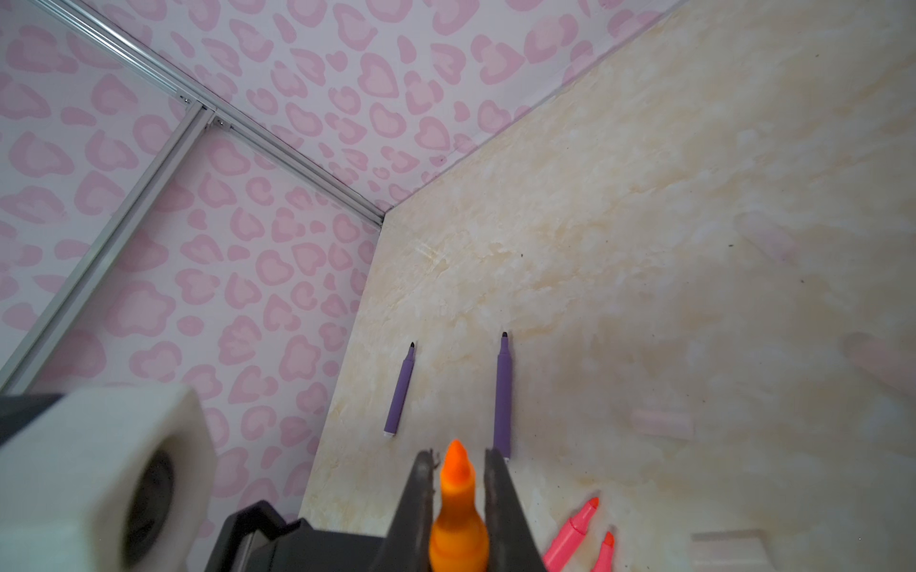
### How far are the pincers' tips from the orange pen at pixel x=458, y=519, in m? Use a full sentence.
The distance separating the orange pen at pixel x=458, y=519 from the fingertips is 0.028 meters.

